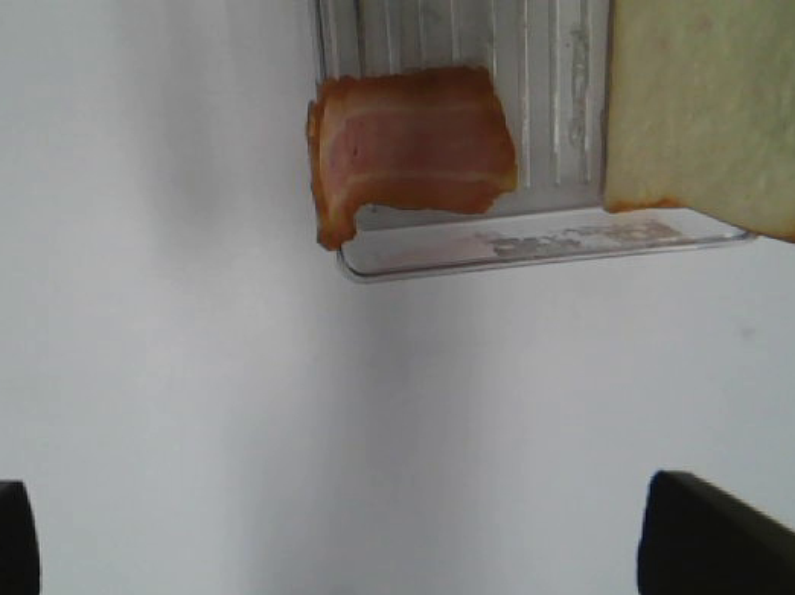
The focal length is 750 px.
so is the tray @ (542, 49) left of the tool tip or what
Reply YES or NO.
NO

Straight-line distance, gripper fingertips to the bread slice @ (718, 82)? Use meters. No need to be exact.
0.17

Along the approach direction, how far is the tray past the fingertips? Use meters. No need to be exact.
0.18

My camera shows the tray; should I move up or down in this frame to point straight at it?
up

